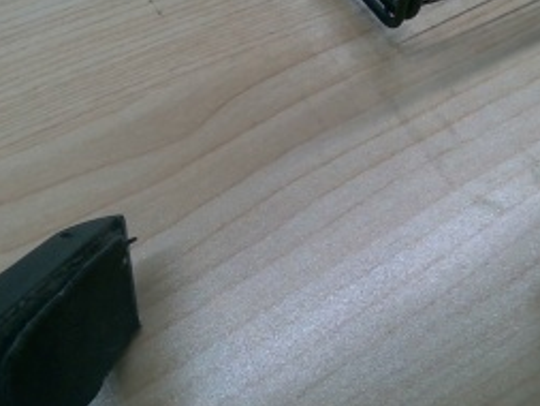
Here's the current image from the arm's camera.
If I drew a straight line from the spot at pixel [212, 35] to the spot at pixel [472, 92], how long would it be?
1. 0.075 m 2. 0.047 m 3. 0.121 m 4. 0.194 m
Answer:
1
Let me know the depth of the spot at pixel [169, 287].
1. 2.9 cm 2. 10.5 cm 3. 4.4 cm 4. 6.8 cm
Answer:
2
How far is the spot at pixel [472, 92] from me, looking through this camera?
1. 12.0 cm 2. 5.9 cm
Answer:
1
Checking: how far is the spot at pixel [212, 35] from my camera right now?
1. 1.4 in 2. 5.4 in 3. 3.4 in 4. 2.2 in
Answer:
2
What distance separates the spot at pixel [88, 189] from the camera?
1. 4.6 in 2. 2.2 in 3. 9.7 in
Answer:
1
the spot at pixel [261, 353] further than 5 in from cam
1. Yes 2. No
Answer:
2
